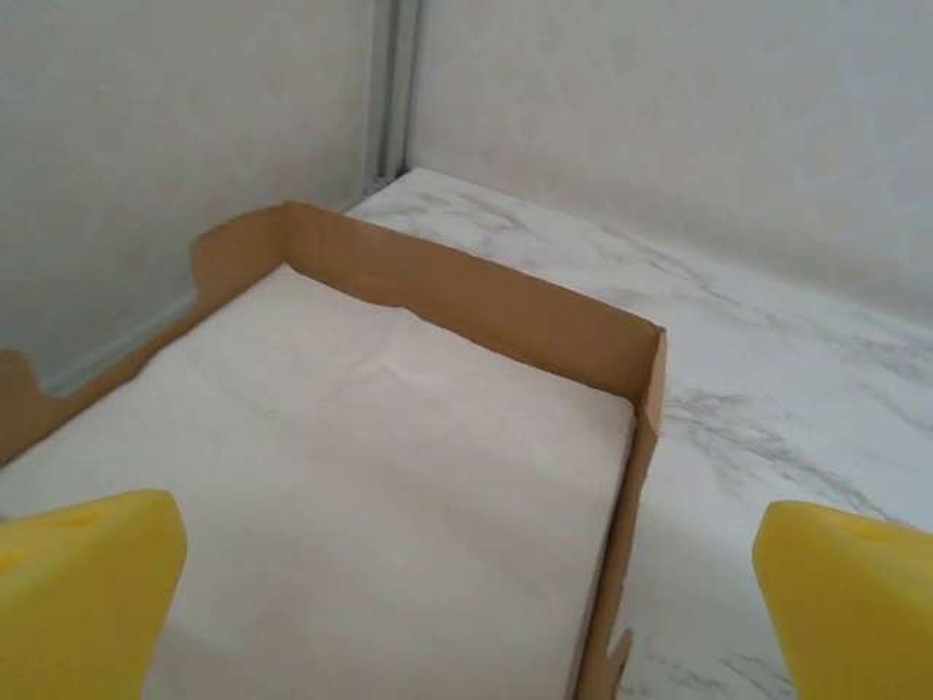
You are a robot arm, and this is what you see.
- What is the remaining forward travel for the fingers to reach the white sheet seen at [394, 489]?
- Looks like 9.2 centimetres.
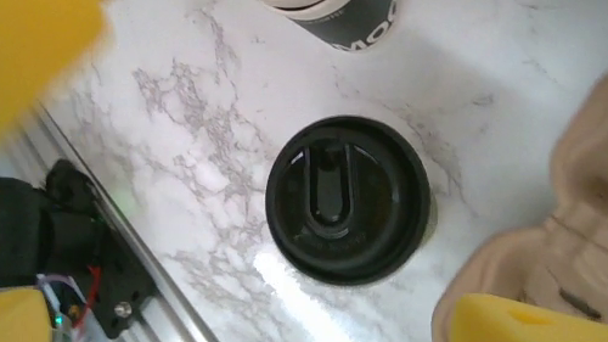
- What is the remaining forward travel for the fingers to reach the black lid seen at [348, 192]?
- Looks like 13.3 centimetres.
